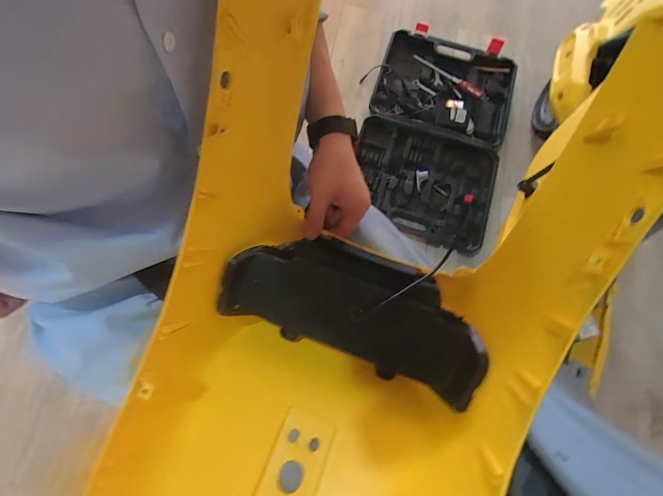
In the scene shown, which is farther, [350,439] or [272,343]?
[272,343]

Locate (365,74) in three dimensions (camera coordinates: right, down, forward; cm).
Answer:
(10.5, -53.7, 103.5)

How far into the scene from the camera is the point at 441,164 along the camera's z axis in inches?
36.76

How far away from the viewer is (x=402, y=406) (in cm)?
37.9

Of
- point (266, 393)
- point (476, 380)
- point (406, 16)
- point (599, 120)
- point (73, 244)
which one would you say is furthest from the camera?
point (406, 16)

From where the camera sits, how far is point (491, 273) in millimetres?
356

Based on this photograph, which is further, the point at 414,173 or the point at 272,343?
the point at 414,173

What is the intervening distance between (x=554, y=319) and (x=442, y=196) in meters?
0.675

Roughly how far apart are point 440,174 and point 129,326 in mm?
820

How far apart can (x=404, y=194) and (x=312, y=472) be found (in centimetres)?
72.2

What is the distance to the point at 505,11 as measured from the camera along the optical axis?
1.030 m

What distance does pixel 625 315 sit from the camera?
3.046 feet

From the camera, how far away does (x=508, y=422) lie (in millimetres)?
277

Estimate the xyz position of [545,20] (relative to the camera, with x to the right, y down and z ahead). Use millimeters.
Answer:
(652, -694, 1019)

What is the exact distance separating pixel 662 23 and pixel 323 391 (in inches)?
17.02

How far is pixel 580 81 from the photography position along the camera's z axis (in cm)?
67.4

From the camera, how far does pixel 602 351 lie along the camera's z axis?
2.027ft

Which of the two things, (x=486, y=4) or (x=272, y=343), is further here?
(x=486, y=4)

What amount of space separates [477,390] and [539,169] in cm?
51.2

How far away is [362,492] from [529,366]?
204 millimetres

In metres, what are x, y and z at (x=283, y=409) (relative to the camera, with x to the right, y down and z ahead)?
(-0.054, 0.183, 0.376)

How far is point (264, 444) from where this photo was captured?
36.1 cm

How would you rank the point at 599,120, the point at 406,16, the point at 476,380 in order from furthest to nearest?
1. the point at 406,16
2. the point at 476,380
3. the point at 599,120
